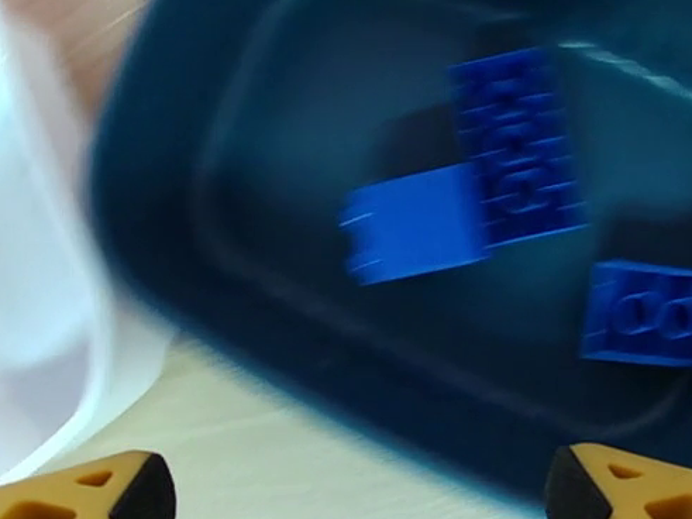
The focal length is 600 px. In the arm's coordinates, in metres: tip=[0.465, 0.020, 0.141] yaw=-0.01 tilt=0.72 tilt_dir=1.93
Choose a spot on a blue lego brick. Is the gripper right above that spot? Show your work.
Blue lego brick: at (651, 316)
Where the gripper would land: (461, 384)
Error right in the picture: about 0.068 m
Error up in the picture: about 0.023 m
Picture right, in the arm's axes = (cos(yaw), sin(yaw)) = (cos(-0.01), sin(-0.01)) = (1.000, -0.010)
Picture up, in the arm's axes = (-sin(yaw), cos(yaw)) = (0.010, 1.000)
Move = error right * picture right + error up * picture up = 0.068 * (1.000, -0.010) + 0.023 * (0.010, 1.000) = (0.068, 0.022) m
Target = tip + move = (0.465, 0.020) + (0.068, 0.022) = (0.533, 0.042) m
Length of the move = sqrt(0.068^2 + 0.022^2) = 0.071 m
Lined up (within 0.02 m)? 0.071 >= 0.02, so no
